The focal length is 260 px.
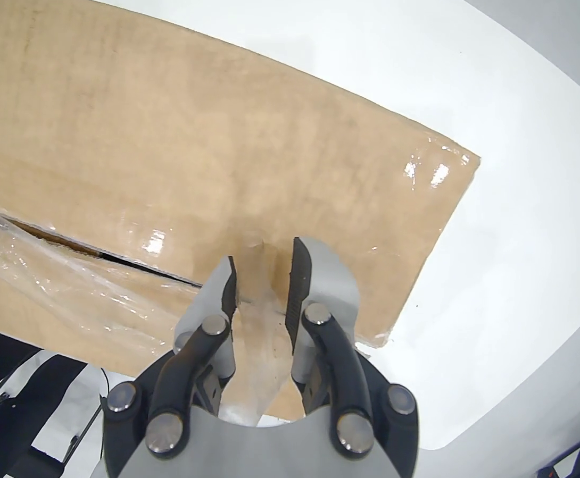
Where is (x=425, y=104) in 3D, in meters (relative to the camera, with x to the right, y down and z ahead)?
(0.141, -0.139, 0.276)

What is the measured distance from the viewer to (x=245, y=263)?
0.155 meters

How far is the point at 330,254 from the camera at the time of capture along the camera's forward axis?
11.0 centimetres

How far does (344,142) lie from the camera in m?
0.141

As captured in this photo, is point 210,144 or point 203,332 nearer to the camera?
point 203,332

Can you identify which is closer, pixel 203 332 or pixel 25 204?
pixel 203 332

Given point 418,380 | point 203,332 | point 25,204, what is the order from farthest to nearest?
point 418,380
point 25,204
point 203,332

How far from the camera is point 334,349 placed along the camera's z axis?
7.4 centimetres

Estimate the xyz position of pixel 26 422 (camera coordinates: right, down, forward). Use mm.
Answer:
(-730, 512, 588)

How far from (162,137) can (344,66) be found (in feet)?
0.700

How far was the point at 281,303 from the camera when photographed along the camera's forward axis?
155 millimetres

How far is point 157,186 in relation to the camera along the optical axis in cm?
14.1

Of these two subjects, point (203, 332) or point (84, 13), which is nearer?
point (203, 332)

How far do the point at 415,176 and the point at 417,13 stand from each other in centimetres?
21.4

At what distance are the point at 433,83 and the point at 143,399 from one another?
342 millimetres

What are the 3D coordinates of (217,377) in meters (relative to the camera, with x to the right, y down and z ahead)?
(-0.024, 0.046, 0.080)

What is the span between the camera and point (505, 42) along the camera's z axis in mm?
256

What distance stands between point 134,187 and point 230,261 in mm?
76

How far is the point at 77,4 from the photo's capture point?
109 millimetres

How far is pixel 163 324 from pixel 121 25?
0.178 m

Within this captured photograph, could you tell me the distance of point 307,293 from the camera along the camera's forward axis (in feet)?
0.310

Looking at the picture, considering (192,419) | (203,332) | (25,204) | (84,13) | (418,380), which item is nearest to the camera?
(192,419)

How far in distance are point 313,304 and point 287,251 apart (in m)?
0.070
